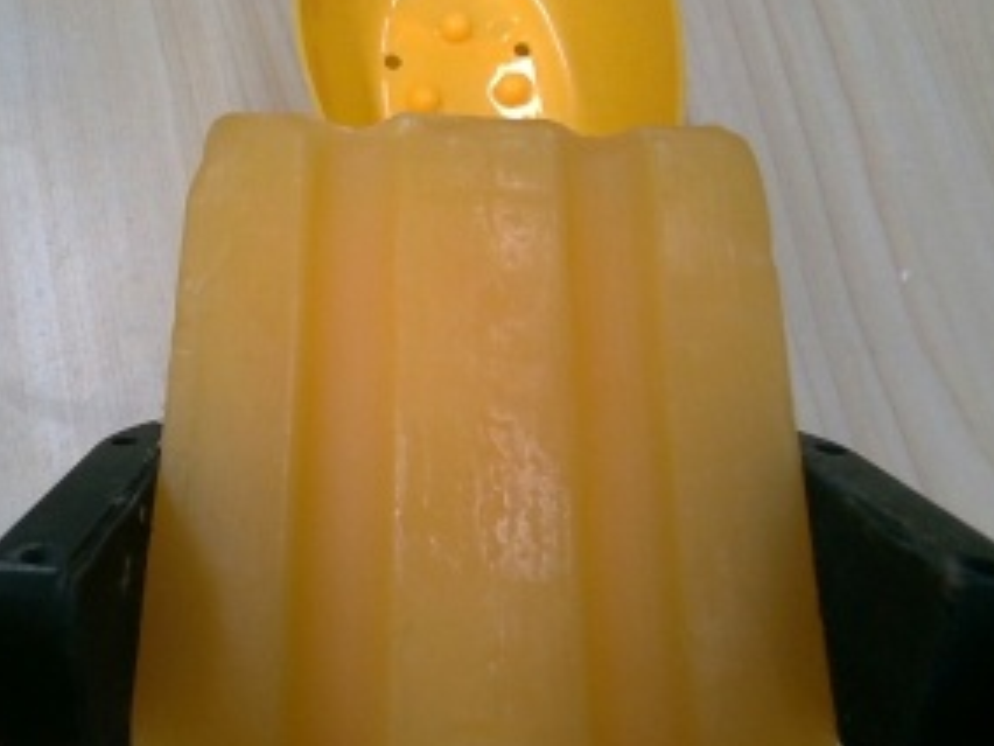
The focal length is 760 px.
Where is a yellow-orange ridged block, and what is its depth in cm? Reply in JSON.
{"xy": [484, 625], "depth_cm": 7.2}
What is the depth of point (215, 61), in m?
0.213
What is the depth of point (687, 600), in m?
0.073
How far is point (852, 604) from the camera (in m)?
0.072
